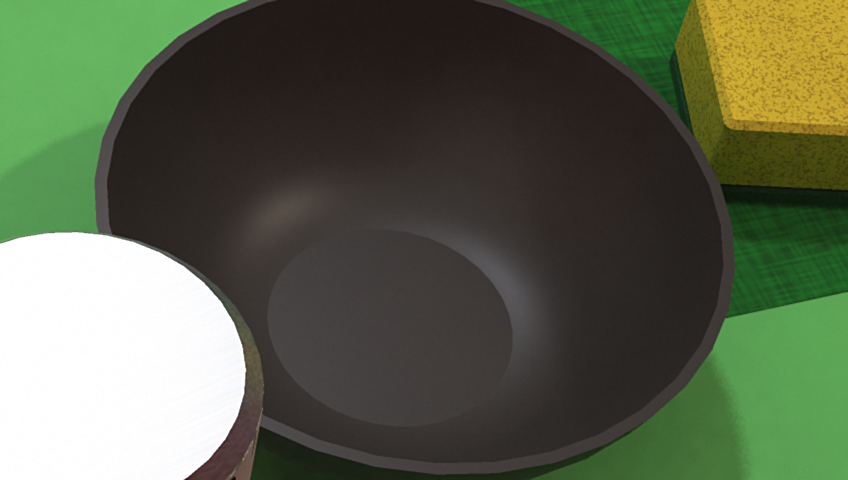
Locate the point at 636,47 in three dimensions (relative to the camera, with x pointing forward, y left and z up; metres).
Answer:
(0.653, -0.065, 0.059)

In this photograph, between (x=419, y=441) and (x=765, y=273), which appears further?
(x=765, y=273)

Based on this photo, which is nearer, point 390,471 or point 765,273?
point 390,471

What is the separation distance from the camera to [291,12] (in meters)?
0.57

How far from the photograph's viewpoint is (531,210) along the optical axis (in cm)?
58.5

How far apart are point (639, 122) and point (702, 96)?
5.3 centimetres

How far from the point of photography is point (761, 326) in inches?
23.20

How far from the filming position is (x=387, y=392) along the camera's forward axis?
1.801 feet

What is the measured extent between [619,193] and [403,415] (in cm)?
8.6

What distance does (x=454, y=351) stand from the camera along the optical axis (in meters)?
0.56

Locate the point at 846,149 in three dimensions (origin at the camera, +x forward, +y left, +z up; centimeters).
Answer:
(60.3, -12.0, 2.6)

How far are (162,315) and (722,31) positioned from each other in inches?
9.86

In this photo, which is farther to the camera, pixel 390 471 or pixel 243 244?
pixel 243 244

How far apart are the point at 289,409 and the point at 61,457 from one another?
0.484 ft

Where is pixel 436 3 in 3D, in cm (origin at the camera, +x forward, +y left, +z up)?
(57.8, -0.3, 6.4)

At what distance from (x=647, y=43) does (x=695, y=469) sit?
0.515ft

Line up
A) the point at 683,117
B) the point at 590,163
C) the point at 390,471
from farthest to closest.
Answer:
the point at 683,117 → the point at 590,163 → the point at 390,471

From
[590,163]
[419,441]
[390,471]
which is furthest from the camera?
[590,163]

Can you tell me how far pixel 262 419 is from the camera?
0.48 meters

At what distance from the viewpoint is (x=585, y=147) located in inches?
22.80

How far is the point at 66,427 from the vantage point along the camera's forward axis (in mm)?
399

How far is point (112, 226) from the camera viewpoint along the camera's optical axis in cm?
51.0

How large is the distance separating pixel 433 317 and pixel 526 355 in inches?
1.06
